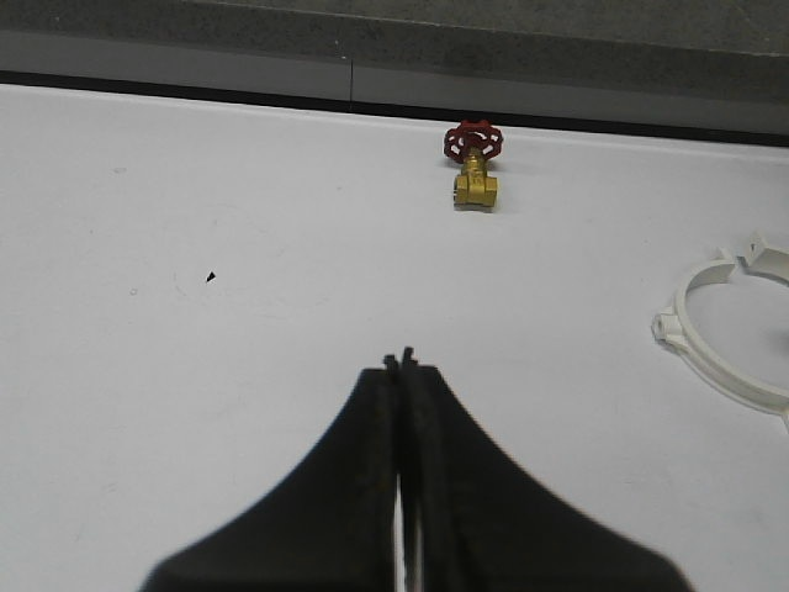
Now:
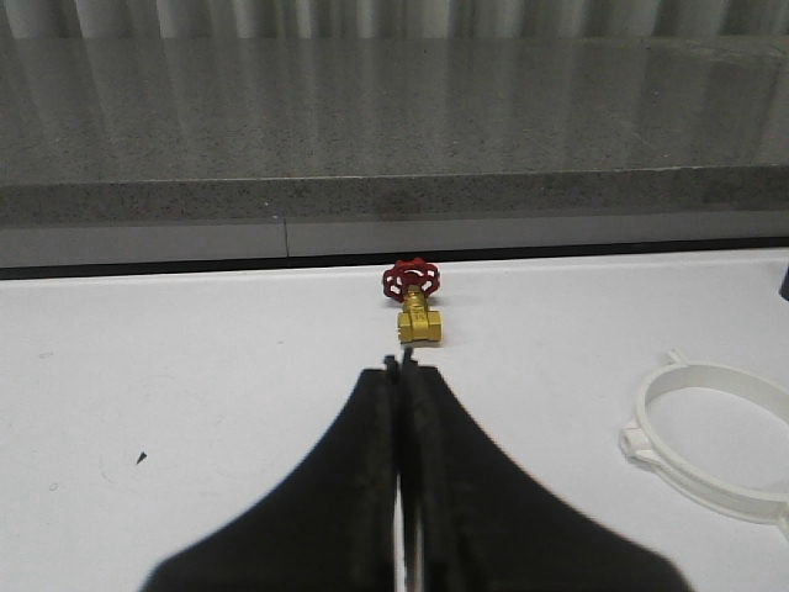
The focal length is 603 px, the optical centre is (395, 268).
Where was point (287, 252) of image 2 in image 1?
[351, 96]
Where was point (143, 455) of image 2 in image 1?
[212, 275]
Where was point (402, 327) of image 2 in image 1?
[458, 189]
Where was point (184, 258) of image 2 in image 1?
[250, 89]
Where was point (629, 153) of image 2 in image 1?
[728, 31]
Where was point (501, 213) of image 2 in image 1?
[577, 82]
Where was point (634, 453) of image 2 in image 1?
[664, 336]
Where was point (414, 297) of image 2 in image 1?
[474, 161]
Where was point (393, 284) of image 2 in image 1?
[455, 144]
